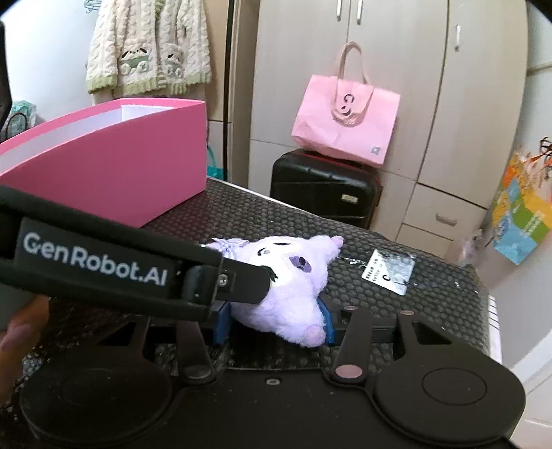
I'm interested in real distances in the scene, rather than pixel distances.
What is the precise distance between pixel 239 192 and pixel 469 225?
0.985 m

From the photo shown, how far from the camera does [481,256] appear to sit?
74.8 cm

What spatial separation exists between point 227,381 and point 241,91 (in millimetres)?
1291

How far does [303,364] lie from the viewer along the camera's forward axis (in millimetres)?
145

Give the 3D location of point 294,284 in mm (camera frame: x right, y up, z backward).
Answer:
(11, -22, -129)

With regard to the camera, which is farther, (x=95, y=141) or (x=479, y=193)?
(x=479, y=193)

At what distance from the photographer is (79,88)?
96.8 cm

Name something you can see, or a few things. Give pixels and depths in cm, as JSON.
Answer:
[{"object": "purple plush toy", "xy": [286, 280], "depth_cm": 12.9}]

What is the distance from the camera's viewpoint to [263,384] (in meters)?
0.054

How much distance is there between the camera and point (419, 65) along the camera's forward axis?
614 mm

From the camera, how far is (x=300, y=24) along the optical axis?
0.691m

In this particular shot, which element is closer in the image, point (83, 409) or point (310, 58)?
point (83, 409)

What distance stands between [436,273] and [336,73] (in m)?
0.830

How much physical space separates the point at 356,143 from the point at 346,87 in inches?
8.02

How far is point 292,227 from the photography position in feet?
0.866

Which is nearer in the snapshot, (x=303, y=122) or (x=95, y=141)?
(x=95, y=141)

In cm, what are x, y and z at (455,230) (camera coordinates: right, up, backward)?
(75.3, 4.0, -86.5)

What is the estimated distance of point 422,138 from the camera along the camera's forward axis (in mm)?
752
